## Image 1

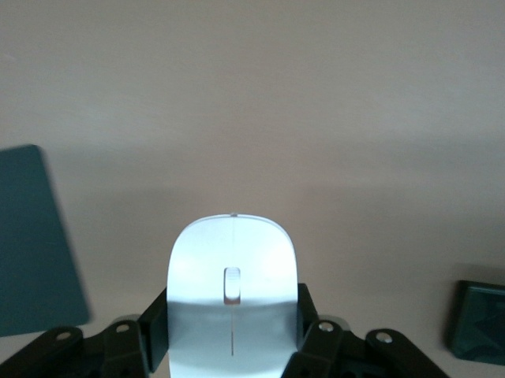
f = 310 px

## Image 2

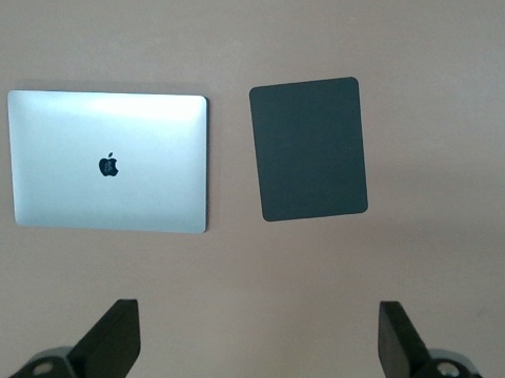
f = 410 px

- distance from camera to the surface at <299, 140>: 0.613 m
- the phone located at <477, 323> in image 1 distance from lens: 0.319 m
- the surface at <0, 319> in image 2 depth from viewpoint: 0.711 m
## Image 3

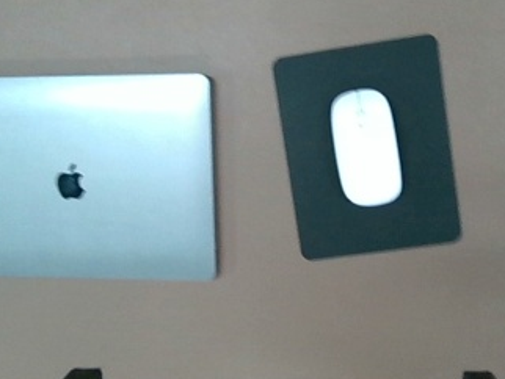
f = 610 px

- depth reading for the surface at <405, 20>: 0.573 m
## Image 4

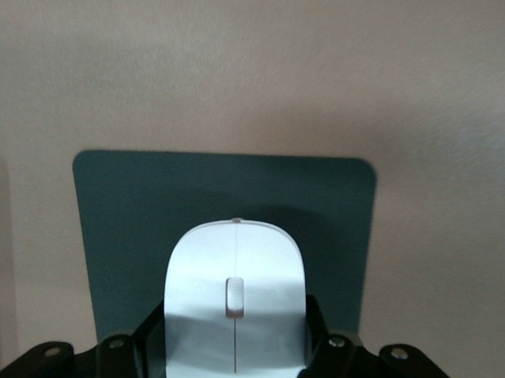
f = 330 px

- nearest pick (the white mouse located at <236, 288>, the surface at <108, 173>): the white mouse located at <236, 288>
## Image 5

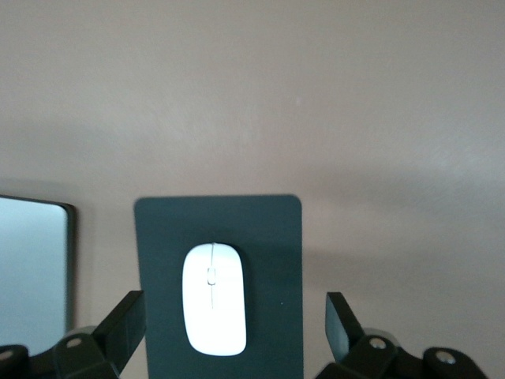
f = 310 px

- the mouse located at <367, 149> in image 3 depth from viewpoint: 0.574 m
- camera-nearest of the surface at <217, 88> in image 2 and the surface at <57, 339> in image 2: the surface at <217, 88> in image 2
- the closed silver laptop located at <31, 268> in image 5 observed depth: 0.307 m
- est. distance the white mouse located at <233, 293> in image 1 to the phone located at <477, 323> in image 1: 0.325 m
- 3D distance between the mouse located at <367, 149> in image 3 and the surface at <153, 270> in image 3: 0.258 m
